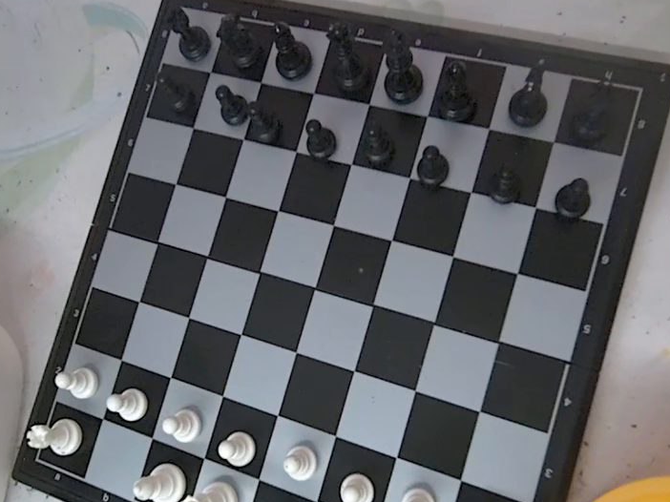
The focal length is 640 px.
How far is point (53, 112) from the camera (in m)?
0.41
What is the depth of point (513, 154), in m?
0.32
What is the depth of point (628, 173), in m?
0.31
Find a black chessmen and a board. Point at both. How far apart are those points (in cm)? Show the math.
Black chessmen: at (402, 80), depth ~ 32.7 cm
Board: at (370, 315), depth ~ 32.6 cm
Offset in the image plane ~ 11.3 cm
Depth offset = 32.7 - 32.6 = 0.1 cm
Straight-line distance = sqrt(offset in the image plane**2 + depth offset**2) = sqrt(11.3**2 + 0.1**2) = 11.3 cm
